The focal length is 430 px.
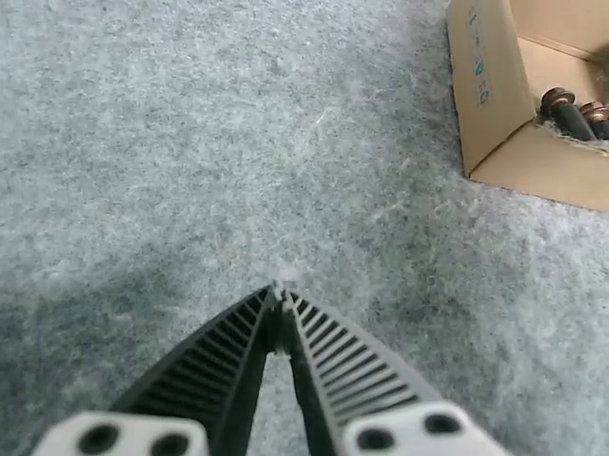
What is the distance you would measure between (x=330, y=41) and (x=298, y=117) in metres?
0.071

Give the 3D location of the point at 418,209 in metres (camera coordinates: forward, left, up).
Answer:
(0.226, -0.060, 0.009)

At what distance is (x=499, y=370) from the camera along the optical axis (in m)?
0.195

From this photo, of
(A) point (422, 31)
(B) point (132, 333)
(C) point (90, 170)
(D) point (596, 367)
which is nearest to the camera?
(B) point (132, 333)

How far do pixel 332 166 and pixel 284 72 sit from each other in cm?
6.7

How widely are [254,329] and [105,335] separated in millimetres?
79

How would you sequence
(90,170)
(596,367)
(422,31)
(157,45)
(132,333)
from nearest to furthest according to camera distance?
(132,333) < (90,170) < (596,367) < (157,45) < (422,31)

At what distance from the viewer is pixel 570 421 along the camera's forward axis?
0.193 meters

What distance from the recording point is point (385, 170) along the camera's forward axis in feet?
0.765

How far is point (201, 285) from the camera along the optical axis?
177mm

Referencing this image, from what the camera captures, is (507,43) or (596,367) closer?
(596,367)

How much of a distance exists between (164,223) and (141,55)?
3.95 inches

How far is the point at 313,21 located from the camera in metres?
0.276

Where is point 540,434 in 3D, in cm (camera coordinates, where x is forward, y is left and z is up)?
(18.6, -10.2, -9.0)

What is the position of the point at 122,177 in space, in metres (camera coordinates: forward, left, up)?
(0.190, 0.080, 0.022)

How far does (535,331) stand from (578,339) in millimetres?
25

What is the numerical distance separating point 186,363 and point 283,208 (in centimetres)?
11.8

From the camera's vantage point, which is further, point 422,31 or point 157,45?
point 422,31

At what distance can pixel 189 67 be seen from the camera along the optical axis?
0.230 m

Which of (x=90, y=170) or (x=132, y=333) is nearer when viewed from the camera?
(x=132, y=333)

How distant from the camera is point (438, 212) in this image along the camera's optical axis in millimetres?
229

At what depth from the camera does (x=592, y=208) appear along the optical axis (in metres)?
0.261

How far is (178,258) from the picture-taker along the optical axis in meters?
0.180
